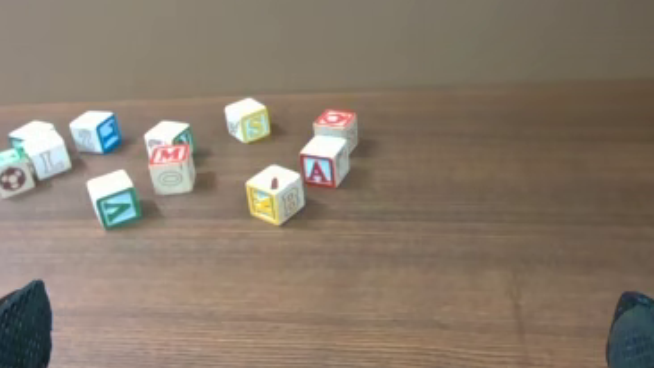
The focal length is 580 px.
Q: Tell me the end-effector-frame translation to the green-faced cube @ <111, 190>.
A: 6.5 inches left / 6.5 inches down / 11.6 inches forward
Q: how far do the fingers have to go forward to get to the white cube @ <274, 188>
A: 11.2 inches
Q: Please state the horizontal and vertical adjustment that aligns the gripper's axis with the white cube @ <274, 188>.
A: 1.7 inches left / 6.1 inches down
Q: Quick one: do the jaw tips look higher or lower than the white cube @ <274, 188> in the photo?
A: lower
